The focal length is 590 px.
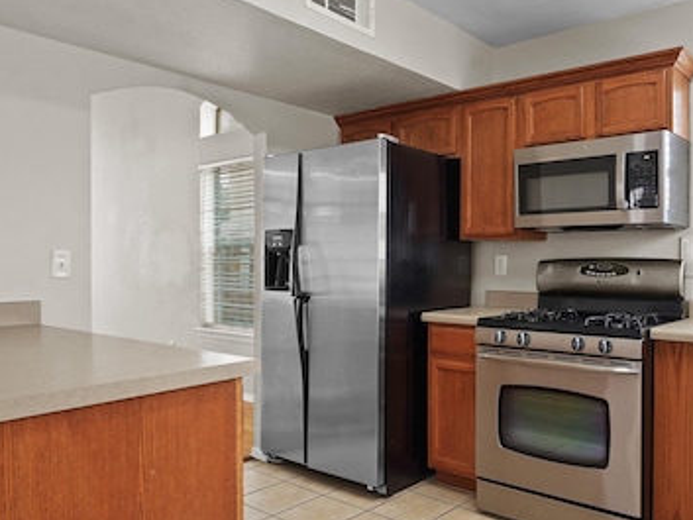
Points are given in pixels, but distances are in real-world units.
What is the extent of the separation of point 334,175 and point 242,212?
201 centimetres

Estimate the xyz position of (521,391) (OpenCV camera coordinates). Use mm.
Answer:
(793, 593, 2588)

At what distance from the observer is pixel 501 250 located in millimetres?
3421

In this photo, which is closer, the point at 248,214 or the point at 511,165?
the point at 511,165

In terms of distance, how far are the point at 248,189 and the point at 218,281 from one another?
828mm

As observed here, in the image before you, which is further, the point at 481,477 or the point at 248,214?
the point at 248,214

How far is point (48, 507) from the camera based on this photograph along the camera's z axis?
1.29 metres

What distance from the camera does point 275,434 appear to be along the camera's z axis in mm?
3515

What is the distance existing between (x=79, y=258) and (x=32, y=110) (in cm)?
63

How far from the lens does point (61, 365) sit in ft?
5.14

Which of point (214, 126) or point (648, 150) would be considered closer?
point (648, 150)

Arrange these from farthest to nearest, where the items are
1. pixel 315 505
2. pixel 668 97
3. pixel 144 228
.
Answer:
pixel 144 228 > pixel 315 505 > pixel 668 97

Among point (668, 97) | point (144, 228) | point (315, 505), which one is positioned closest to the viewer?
point (668, 97)

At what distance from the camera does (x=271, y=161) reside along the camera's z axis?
3.54 meters

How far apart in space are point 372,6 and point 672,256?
1888 mm

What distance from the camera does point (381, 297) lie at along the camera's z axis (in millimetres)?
2972

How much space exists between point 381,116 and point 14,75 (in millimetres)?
1826

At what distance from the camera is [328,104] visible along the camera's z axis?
12.2 feet

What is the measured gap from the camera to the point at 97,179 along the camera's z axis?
4.61 metres

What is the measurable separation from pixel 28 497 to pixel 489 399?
1.91 meters

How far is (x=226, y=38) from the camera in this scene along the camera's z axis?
267 centimetres

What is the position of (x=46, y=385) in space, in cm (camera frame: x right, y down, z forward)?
(-59, 25, 134)

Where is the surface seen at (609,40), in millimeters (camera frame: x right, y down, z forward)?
(1432, -1200, 3025)
